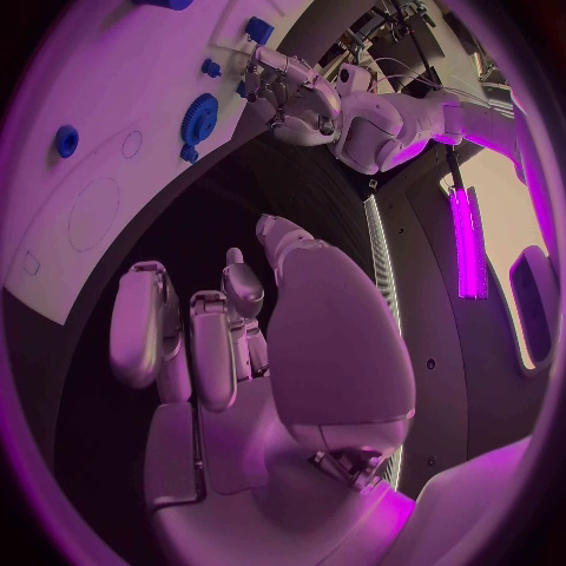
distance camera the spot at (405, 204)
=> Approx. 65.6 in
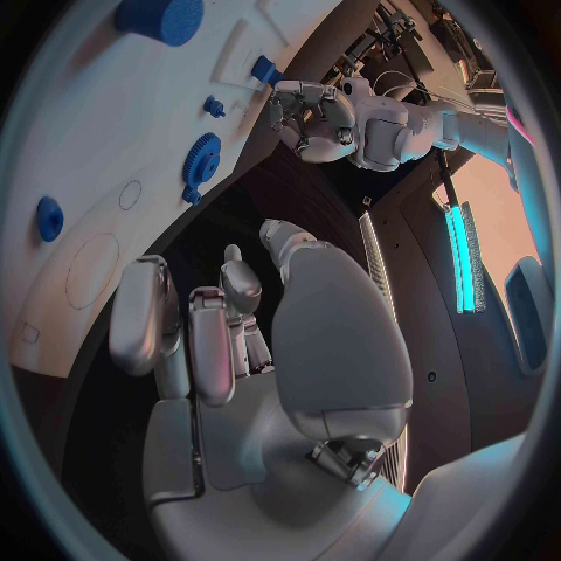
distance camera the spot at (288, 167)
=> Approx. 57.2 in
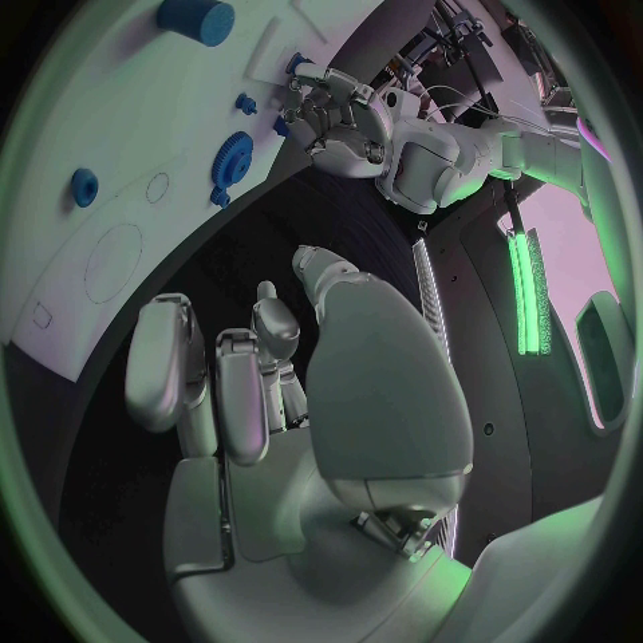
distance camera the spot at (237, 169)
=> Approx. 6.7 in
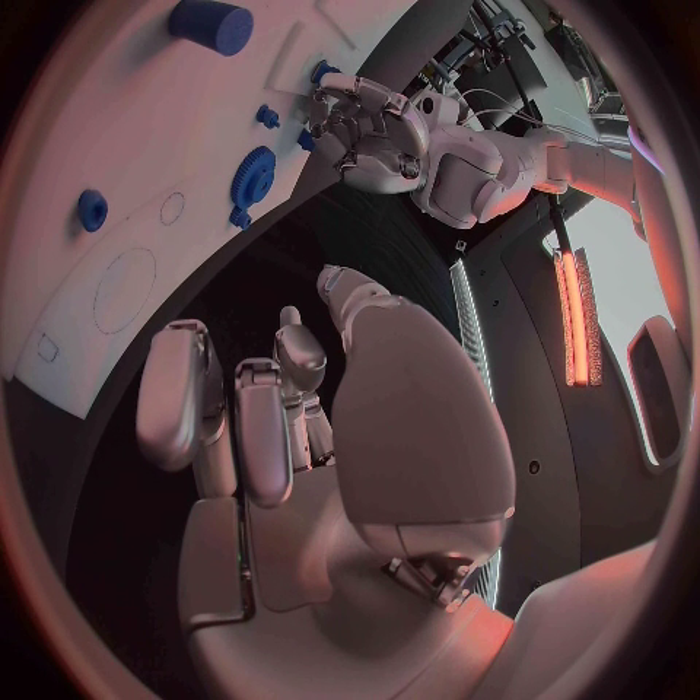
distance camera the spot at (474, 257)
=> Approx. 85.3 in
